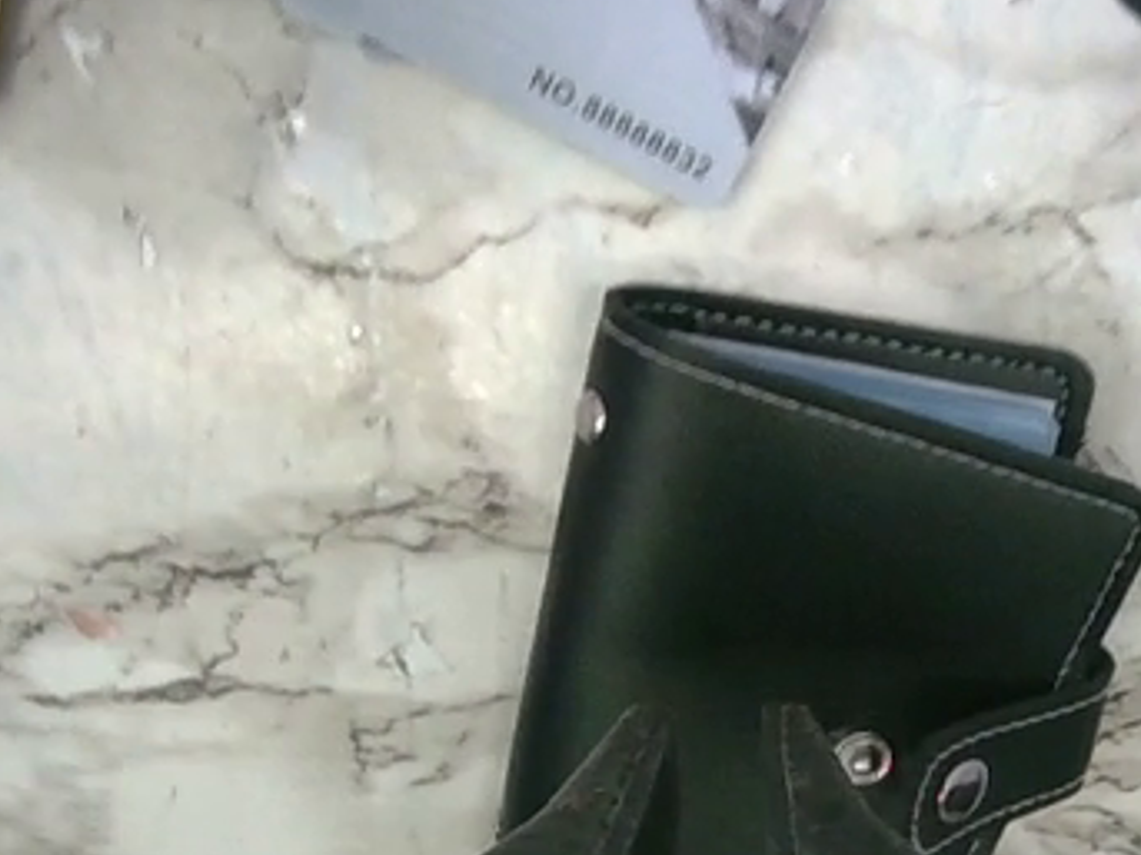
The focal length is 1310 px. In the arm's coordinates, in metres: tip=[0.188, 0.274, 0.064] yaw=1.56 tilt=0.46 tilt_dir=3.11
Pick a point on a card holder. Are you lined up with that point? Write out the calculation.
Card holder: pixel (816, 510)
Spot straight below the gripper: (723, 605)
Error right in the image: about 0.013 m
Error up in the image: about 0.013 m
Image right, in the arm's axes = (cos(yaw), sin(yaw)) = (cos(1.56), sin(1.56)) = (0.011, 1.000)
Image up, in the arm's axes = (-sin(yaw), cos(yaw)) = (-1.000, 0.011)
Move = error right * image right + error up * image up = 0.013 * (0.011, 1.000) + 0.013 * (-1.000, 0.011) = (-0.013, 0.013) m
Goal = tip + move = (0.188, 0.274) + (-0.013, 0.013) = (0.175, 0.287) m
Length of the move = sqrt((-0.013)^2 + 0.013^2) = 0.018 m
Lined up (within 0.02 m)? 0.018 < 0.02, so yes
